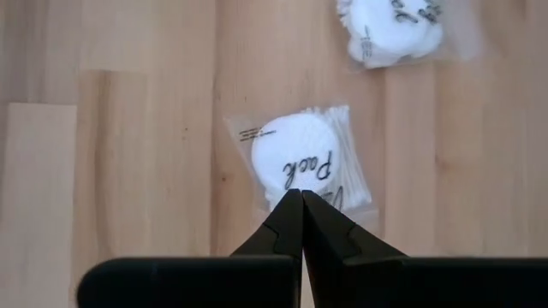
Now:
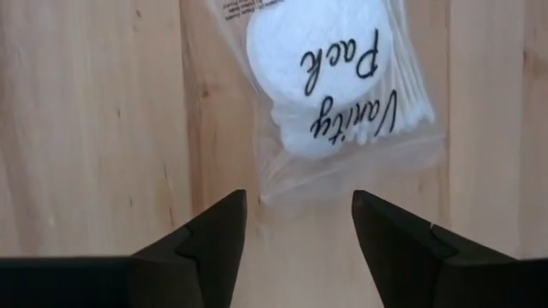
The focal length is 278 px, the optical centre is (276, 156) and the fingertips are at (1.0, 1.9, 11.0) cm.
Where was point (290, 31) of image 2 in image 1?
[278, 150]
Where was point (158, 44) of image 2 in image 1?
[197, 148]
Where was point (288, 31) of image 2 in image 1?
[276, 150]
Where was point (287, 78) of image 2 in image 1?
[274, 178]
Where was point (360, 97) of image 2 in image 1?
[320, 190]
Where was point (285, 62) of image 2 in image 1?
[274, 168]
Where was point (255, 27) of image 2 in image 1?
[257, 146]
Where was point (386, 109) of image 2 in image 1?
[336, 197]
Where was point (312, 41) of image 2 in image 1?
[290, 157]
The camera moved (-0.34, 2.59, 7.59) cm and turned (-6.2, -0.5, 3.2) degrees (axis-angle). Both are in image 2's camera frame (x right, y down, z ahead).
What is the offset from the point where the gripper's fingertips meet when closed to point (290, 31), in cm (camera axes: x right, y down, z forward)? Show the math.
Match in image 1: (278, 150)
Lens distortion: small
With the camera's turn undone = (278, 150) rotated by (6.2, 0.5, -3.2) degrees = (279, 120)
Disparity in y = 120 - 31 = 89 px
Pixels from centre = 120 - 156 = -36 px
Depth = (focal length * move down - pixels from centre * move ahead) / disparity = (278 * 2.59 - (-36) * 7.59) / 89 = (720.02 - (-273.24)) / 89 = 993.26 / 89 = 11.2 cm
Right of the camera = (x - centre x) * depth / focal length = (290 - 276) * 11.2 / 278 = 0.6 cm
Down from the camera = (y - centre y) * depth / focal length = (31 - 156) * 11.2 / 278 = -5.0 cm
From the fingertips = (right, down, depth) - fingertips = (0.6, -5.0, 11.2) - (1.0, 1.9, 11.0) = (-0.4, -6.9, 0.2) cm
Would the fingertips close on that exact spot? no
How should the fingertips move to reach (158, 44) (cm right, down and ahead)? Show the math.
Match in image 1: (197, 148)
Lens distortion: small
With the camera's turn undone = (197, 148) rotated by (6.2, 0.5, -3.2) degrees = (198, 122)
Disparity in y = 122 - 44 = 78 px
Pixels from centre = 122 - 156 = -34 px
Depth = (focal length * move down - pixels from centre * move ahead) / disparity = (278 * 2.59 - (-34) * 7.59) / 78 = (720.02 - (-258.06)) / 78 = 978.08 / 78 = 12.5 cm
Right of the camera = (x - centre x) * depth / focal length = (158 - 276) * 12.5 / 278 = -5.3 cm
Down from the camera = (y - centre y) * depth / focal length = (44 - 156) * 12.5 / 278 = -5.0 cm
From the fingertips = (right, down, depth) - fingertips = (-5.3, -5.0, 12.5) - (1.0, 1.9, 11.0) = (-6.3, -6.9, 1.5) cm
Would the fingertips close on that exact spot? no
